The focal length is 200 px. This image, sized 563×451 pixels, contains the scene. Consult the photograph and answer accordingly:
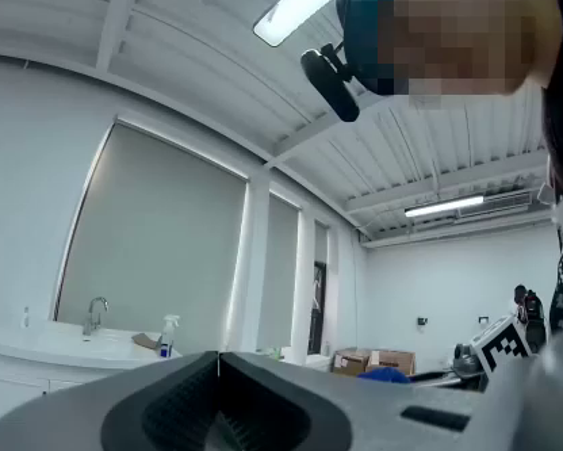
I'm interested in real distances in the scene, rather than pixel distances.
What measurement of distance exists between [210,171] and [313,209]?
160.4cm

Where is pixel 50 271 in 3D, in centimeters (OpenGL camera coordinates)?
(-131.8, -23.4, -67.8)

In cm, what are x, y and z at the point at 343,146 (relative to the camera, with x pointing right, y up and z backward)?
(69.7, 85.8, -230.7)

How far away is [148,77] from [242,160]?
117.6 centimetres

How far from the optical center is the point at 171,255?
57.37 inches

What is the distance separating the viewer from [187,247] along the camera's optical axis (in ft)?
5.210

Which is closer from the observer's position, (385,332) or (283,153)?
(283,153)

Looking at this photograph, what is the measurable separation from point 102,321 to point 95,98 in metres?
1.763

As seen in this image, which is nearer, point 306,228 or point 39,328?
point 39,328

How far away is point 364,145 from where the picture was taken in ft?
7.490

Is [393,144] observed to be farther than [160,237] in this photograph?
Yes

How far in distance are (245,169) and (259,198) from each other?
347 mm

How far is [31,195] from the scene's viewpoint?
2.145ft

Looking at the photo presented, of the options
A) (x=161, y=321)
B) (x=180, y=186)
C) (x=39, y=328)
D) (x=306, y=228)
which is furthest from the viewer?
(x=306, y=228)

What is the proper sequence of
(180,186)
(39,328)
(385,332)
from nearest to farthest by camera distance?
(39,328)
(180,186)
(385,332)

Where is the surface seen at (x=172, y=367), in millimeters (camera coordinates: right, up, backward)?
(-43, -62, -66)

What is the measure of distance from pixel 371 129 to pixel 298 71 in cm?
95.9

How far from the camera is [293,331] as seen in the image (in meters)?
2.430

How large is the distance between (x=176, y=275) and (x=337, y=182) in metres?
2.387

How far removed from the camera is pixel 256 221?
2092 mm

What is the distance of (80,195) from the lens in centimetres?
92.9

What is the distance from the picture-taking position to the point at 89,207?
3.382 ft

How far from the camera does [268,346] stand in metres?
2.061
